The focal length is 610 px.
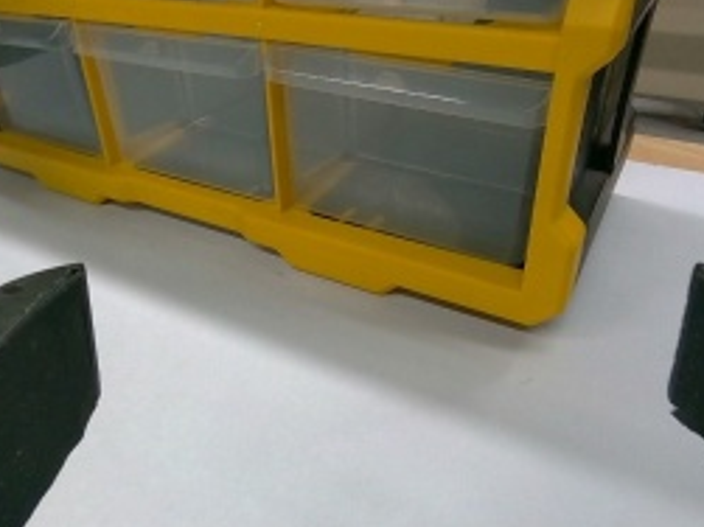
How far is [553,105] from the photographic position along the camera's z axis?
0.201 m

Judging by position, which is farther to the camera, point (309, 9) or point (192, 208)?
point (192, 208)

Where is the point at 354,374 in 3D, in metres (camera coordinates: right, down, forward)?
(0.001, 0.043, 0.239)

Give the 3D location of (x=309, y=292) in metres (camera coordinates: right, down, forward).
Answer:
(-0.020, 0.013, 0.282)

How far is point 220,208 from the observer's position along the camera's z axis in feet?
1.013

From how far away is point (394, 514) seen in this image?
0.618ft

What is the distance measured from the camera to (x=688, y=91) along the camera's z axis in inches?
51.40

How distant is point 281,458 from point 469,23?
161 millimetres

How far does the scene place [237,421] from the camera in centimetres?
22.0

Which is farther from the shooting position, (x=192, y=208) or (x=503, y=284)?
(x=192, y=208)

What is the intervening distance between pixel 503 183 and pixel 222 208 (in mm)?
143

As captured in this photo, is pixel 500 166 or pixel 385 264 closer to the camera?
pixel 500 166

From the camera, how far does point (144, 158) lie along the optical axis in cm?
33.6

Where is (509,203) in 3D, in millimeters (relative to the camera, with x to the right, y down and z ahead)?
(61, -24, 240)

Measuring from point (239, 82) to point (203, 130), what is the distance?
1.61 inches

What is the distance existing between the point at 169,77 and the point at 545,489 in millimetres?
244

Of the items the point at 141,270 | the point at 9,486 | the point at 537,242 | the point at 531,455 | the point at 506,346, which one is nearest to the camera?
the point at 9,486

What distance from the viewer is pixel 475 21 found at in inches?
8.17

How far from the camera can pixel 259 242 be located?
0.302 metres

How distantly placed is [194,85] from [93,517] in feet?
0.637

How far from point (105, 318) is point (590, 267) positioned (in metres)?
0.225

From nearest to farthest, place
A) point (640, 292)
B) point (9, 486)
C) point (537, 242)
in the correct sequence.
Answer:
point (9, 486) → point (537, 242) → point (640, 292)

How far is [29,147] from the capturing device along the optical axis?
0.372m
